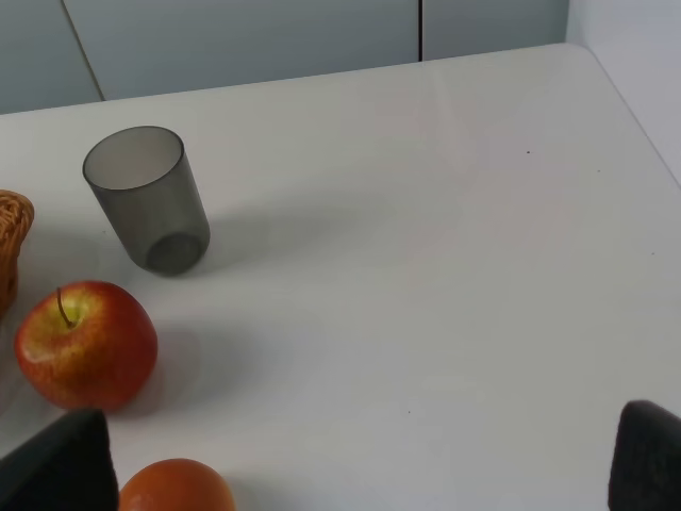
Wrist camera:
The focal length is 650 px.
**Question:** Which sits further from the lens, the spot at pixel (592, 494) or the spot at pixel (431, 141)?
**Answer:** the spot at pixel (431, 141)

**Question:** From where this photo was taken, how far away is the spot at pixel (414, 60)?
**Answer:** 76.9 cm

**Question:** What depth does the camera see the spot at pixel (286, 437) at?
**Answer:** 40.6 cm

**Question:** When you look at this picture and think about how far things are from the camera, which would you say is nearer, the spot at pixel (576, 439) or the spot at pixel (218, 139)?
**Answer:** the spot at pixel (576, 439)

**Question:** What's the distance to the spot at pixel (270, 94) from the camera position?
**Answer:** 66.3 cm

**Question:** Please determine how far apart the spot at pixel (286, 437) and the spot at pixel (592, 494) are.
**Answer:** 18.1 cm

